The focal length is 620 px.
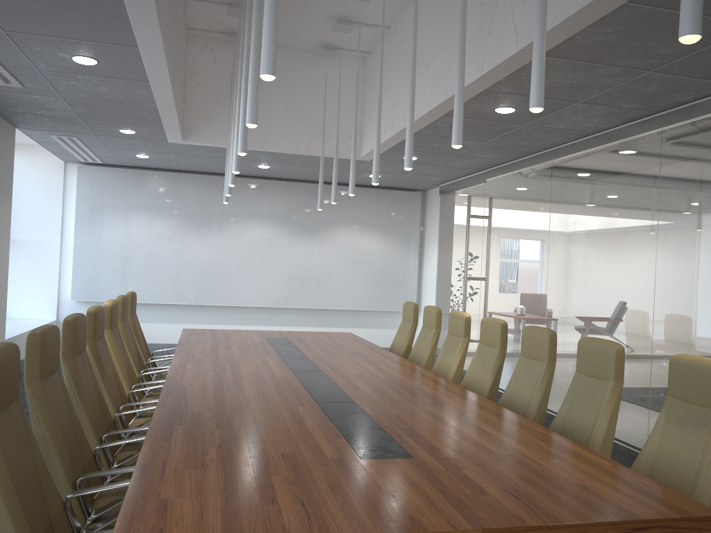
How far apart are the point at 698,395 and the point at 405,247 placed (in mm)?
9395

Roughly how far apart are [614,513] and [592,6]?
9.73 feet

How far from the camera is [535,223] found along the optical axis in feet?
27.7

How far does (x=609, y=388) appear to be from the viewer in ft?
13.1

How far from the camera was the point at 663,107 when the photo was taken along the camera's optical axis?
594 cm

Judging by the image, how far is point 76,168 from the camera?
37.3 feet

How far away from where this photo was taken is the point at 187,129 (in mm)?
8738

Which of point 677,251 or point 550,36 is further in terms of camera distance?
point 677,251

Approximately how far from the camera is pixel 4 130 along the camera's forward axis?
7.95 meters

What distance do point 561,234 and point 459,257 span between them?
10.6 ft

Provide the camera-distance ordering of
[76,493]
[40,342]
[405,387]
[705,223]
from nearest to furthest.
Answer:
[76,493]
[40,342]
[405,387]
[705,223]

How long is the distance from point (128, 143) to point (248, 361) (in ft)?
16.4

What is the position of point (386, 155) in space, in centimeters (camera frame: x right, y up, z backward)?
(46, 165, -909)

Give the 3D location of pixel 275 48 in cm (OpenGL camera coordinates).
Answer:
(-36, 97, -273)

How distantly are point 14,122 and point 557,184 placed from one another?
23.4ft

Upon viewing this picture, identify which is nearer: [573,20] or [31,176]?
[573,20]

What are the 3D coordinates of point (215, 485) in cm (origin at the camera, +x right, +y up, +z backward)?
(-57, -89, -249)

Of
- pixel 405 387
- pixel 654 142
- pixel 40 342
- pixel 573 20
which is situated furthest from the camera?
pixel 654 142

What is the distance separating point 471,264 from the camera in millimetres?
10435

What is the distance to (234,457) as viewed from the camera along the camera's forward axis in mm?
2872

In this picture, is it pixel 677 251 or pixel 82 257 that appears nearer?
pixel 677 251

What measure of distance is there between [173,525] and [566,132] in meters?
6.38

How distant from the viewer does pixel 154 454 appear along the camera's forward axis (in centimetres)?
286
